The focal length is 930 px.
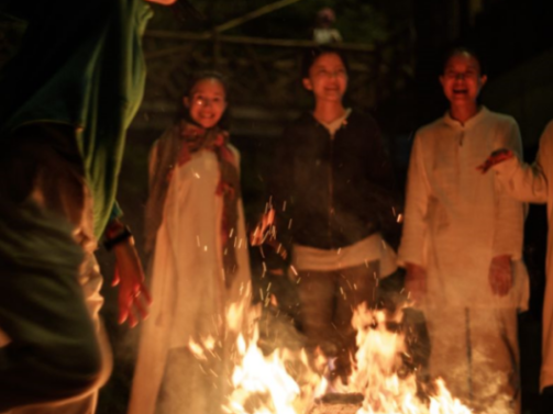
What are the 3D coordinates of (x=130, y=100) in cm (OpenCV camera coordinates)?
(-50, -37, 320)

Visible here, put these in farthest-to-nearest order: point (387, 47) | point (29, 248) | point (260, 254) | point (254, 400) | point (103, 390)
point (387, 47) → point (103, 390) → point (260, 254) → point (254, 400) → point (29, 248)

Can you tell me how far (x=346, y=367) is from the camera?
21.9 ft

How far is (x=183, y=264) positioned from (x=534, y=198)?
8.67 ft

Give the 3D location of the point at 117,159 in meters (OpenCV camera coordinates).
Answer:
(-0.55, -0.16, 3.18)

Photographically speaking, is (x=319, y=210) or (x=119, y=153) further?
(x=319, y=210)

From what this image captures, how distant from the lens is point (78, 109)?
2914mm

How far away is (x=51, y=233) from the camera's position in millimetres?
2850

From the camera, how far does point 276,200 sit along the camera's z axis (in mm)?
7218

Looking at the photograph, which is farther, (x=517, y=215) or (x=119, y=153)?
(x=517, y=215)

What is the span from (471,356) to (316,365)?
3.58 feet

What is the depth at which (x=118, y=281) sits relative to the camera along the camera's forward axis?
3.66 m

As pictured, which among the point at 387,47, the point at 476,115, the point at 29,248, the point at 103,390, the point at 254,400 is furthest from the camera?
the point at 387,47

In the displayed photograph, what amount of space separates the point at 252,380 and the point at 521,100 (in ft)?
27.8

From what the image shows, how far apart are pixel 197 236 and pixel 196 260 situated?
0.63 ft

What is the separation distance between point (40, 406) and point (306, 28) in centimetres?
2244

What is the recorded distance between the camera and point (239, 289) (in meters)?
7.17

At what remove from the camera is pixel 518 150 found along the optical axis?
6.75m

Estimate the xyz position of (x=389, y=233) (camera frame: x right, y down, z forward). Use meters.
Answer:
(0.93, 0.22, 7.57)

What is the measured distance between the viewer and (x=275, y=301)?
7.68 metres

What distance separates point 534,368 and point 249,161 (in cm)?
1055

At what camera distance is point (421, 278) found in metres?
6.72
